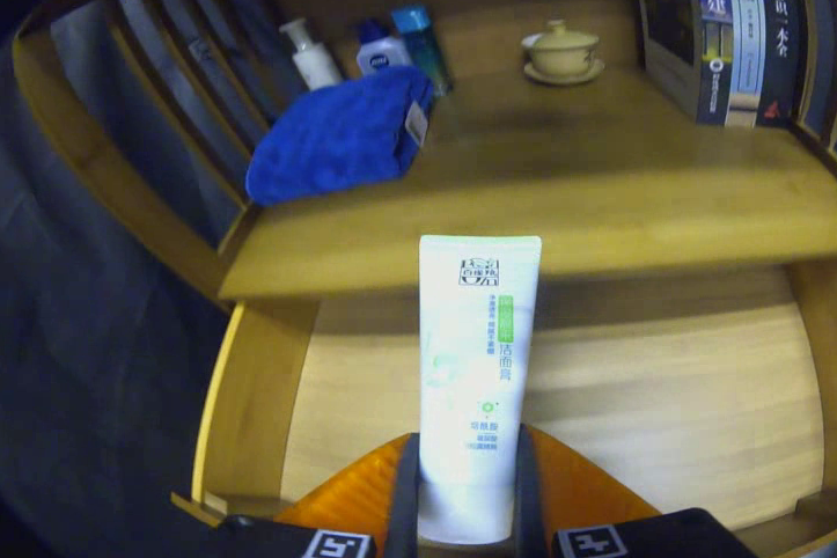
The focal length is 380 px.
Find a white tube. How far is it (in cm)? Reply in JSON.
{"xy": [474, 377], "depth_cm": 11.8}
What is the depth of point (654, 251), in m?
0.217
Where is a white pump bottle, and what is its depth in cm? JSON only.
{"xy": [313, 54], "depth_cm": 36.4}
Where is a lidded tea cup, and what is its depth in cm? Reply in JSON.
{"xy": [563, 50], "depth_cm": 31.6}
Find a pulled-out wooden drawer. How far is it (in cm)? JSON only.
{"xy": [644, 411], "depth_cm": 26.2}
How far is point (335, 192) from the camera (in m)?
0.339
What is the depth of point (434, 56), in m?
0.372
